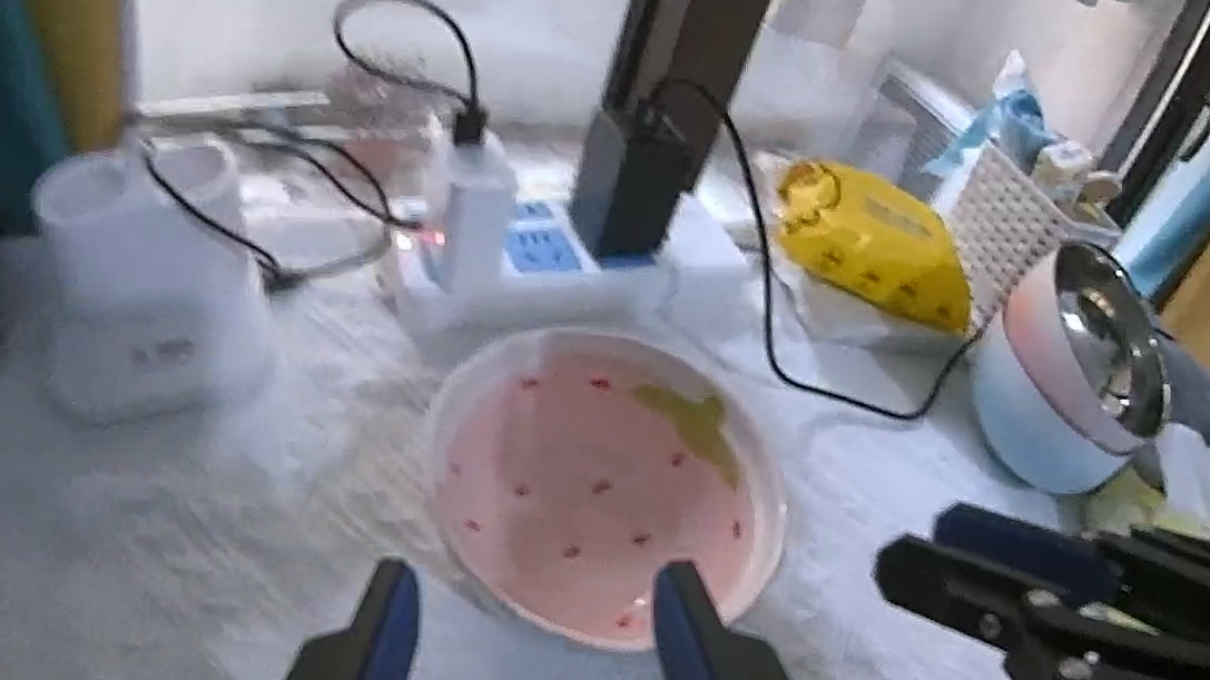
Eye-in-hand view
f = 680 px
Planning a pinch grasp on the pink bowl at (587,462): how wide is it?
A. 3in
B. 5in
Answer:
B
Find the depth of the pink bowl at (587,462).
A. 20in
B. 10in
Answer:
B
